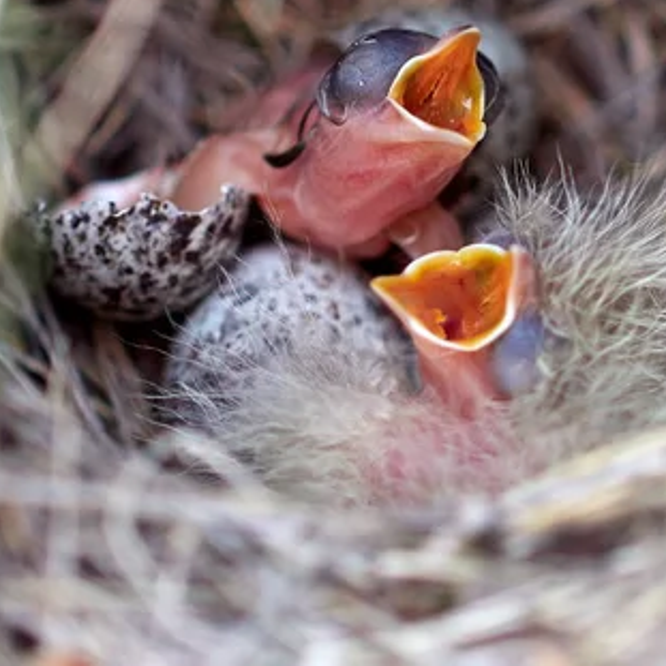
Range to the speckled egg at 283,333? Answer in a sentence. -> I'd estimate 0.143 m.
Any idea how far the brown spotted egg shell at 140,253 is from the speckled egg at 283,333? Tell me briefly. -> approx 0.012 m
